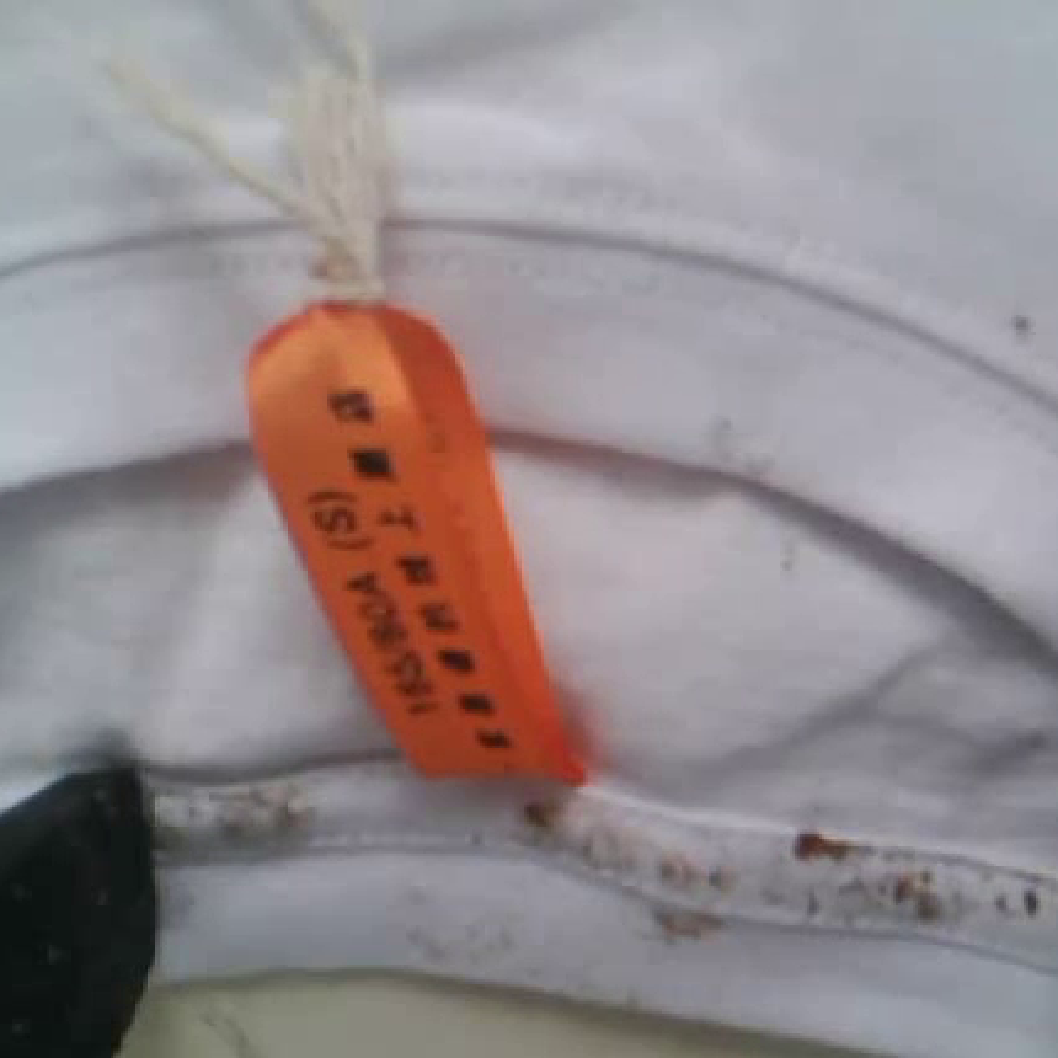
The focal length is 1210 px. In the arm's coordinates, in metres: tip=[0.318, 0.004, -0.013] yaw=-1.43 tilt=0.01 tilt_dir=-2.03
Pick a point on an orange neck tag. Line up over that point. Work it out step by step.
Orange neck tag: pixel (414, 540)
Going straight down, the gripper lands at: (634, 845)
Error right in the image ≈ -0.018 m
Error up in the image ≈ 0.038 m
Image right, in the arm's axes = (cos(yaw), sin(yaw)) = (cos(-1.43), sin(-1.43)) = (0.140, -0.990)
Image up, in the arm's axes = (-sin(yaw), cos(yaw)) = (0.990, 0.140)
Move = error right * image right + error up * image up = -0.018 * (0.140, -0.990) + 0.038 * (0.990, 0.140) = (0.035, 0.023) m
Goal = tip + move = (0.318, 0.004) + (0.035, 0.023) = (0.353, 0.027) m
Length of the move = sqrt(0.035^2 + 0.023^2) = 0.042 m
Lined up already (within 0.02 m)? 0.042 >= 0.02, so no
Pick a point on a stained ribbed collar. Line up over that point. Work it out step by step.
Stained ribbed collar: pixel (648, 864)
Going straight down, the gripper lands at: (634, 845)
Error right in the image ≈ 0.002 m
Error up in the image ≈ -0.002 m
Image right, in the arm's axes = (cos(yaw), sin(yaw)) = (cos(-1.43), sin(-1.43)) = (0.140, -0.990)
Image up, in the arm's axes = (-sin(yaw), cos(yaw)) = (0.990, 0.140)
Move = error right * image right + error up * image up = 0.002 * (0.140, -0.990) + (-0.002) * (0.990, 0.140) = (-0.002, -0.002) m
Goal = tip + move = (0.318, 0.004) + (-0.002, -0.002) = (0.316, 0.002) m
Length of the move = sqrt((-0.002)^2 + (-0.002)^2) = 0.003 m
Lined up already (within 0.02 m)? 0.003 < 0.02, so yes
